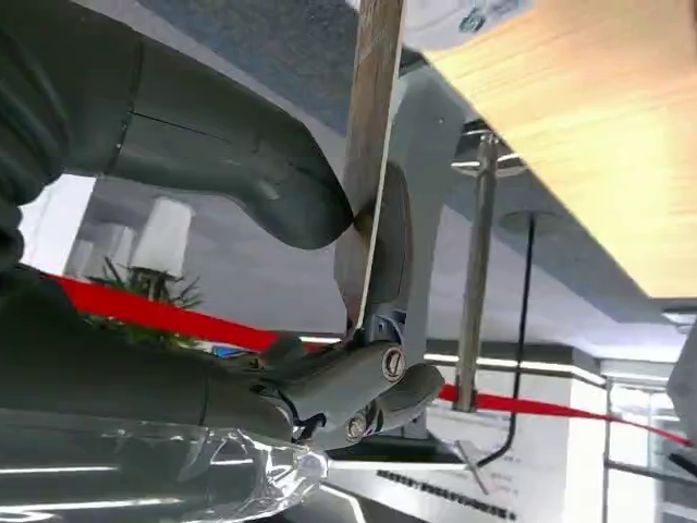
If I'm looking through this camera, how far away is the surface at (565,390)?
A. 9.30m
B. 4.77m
B.

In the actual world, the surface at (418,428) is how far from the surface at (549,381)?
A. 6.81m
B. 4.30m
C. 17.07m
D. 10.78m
B.

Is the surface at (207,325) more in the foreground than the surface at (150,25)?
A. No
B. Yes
B.

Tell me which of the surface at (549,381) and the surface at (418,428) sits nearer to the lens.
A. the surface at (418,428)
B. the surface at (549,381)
A.

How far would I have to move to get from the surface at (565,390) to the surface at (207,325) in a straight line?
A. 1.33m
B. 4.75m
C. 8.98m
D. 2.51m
B.

